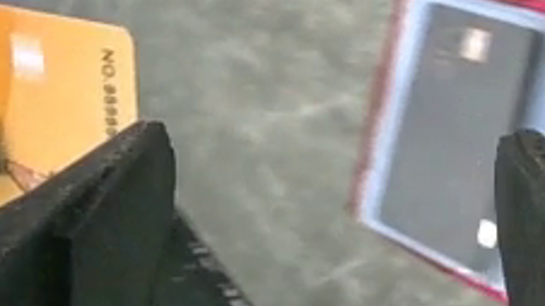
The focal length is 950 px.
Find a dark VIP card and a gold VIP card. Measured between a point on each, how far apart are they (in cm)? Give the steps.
Dark VIP card: at (473, 73), depth: about 33.5 cm
Gold VIP card: at (49, 78), depth: about 18.8 cm
Difference in the image plane: about 10.0 cm
Depth difference = 33.5 - 18.8 = 14.7 cm
Total distance = sqrt(difference in the image plane^2 + depth difference^2) = sqrt(10.0^2 + 14.7^2) = 17.8 cm
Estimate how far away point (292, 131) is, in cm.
42.0
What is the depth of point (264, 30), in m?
0.445
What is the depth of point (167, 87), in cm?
49.9
